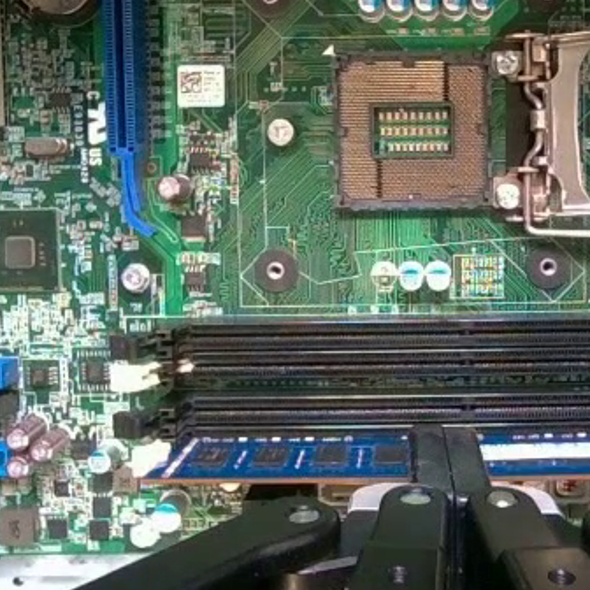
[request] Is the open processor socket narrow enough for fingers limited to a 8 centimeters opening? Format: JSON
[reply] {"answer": true}
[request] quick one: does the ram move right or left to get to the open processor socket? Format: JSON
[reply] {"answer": "right"}
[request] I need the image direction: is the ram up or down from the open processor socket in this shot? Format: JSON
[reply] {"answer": "down"}
